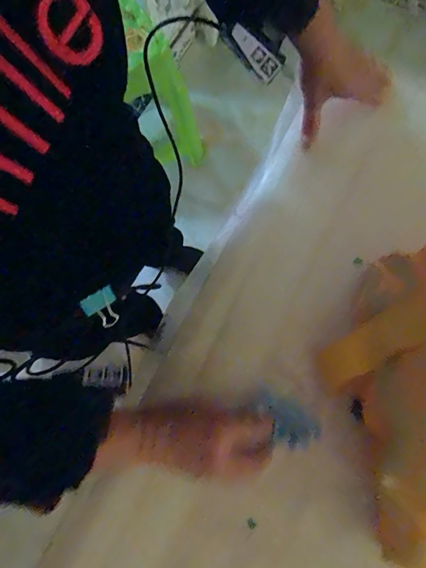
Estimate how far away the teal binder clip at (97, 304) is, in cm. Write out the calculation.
Endpoints: (93, 293), (112, 326)
Actual span ≈ 3.8 cm
Span in pixels = √((112 - 93)² + (326 - 293)²) = 38 px
Focal length ≈ 370 px
Depth = focal length · actual span / span in pixels = 370 · 3.8 / 38 = 37.0 cm
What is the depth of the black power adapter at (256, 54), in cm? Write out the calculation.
Endpoints: (223, 27), (273, 79)
Actual span ≈ 7.3 cm
Span in pixels = √((273 - 223)² + (79 - 27)²) = 72 px
Depth = focal length · actual span / span in pixels = 370 · 7.3 / 72 = 37.5 cm
